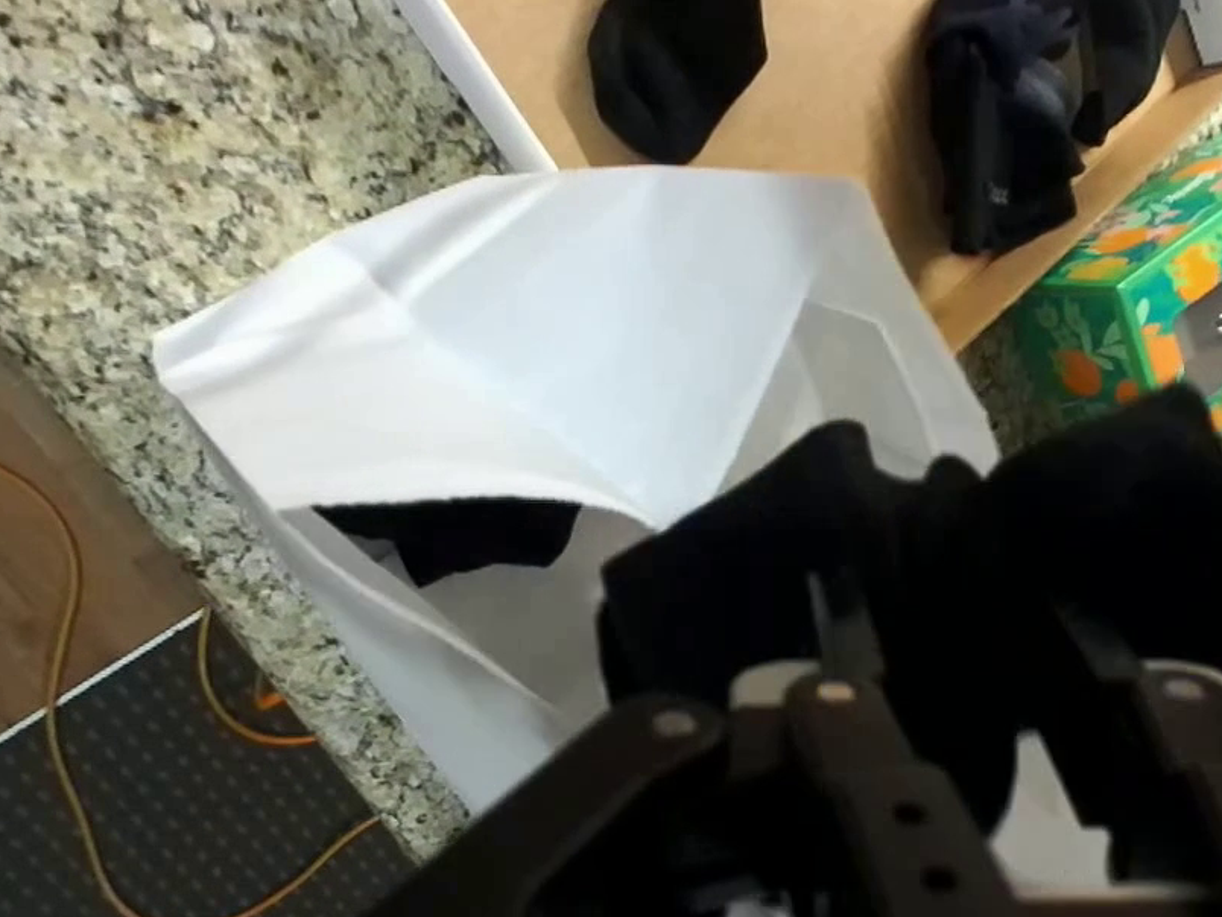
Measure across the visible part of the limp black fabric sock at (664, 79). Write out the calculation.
Actual size: about 7.7 cm
Edge pixels: (592, 79), (751, 79)
Size in pixels = 751 - 592 = 159 px
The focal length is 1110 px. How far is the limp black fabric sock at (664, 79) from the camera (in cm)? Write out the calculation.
Distance = focal length * actual size / size in pixels = 1110 * 7.7 / 159 = 53.8 cm
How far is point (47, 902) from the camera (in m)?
1.226
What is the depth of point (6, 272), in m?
0.414
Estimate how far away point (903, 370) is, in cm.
21.6
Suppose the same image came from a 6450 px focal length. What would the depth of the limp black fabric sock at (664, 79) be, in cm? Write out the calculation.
Distance = focal length * actual size / size in pixels = 6450 * 7.7 / 159 = 312.4 cm
